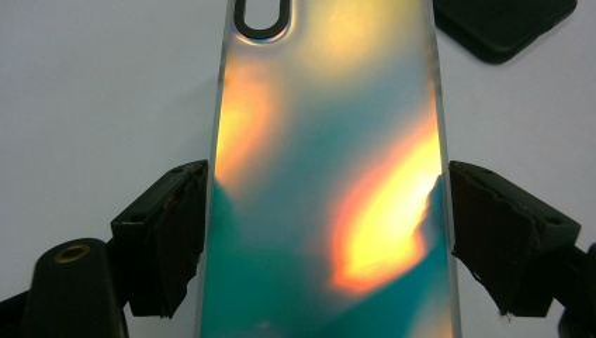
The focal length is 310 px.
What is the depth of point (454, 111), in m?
0.168
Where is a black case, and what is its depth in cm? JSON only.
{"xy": [495, 26], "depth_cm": 18.0}
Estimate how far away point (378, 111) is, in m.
0.087
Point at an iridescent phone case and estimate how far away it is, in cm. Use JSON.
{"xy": [328, 248], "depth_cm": 7.8}
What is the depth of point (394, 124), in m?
0.086
